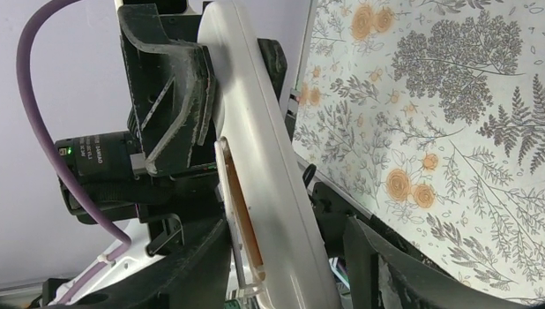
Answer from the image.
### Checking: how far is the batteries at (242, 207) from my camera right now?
143mm

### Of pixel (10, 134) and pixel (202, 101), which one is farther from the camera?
pixel (10, 134)

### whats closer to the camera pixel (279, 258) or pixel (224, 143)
pixel (279, 258)

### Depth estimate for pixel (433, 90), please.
409mm

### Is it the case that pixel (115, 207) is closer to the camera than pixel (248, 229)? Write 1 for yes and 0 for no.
0

